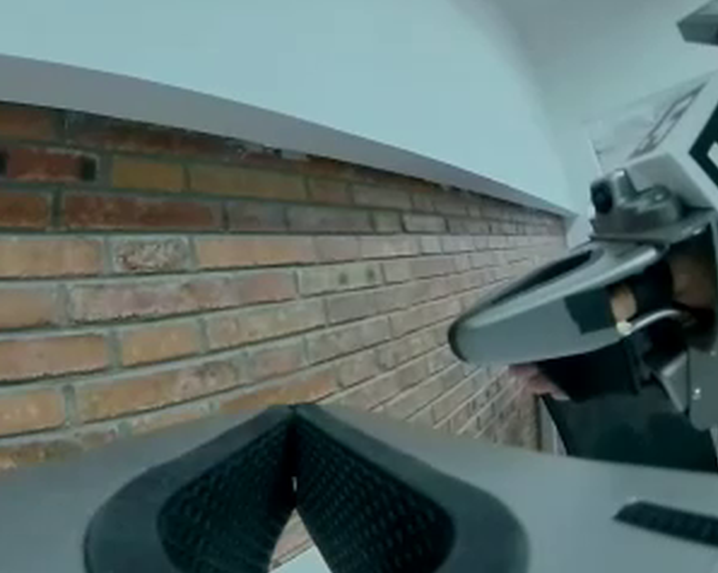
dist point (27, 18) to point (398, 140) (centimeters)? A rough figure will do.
59
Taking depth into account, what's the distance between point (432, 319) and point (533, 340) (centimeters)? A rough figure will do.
77
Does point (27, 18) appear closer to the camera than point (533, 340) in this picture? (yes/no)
no
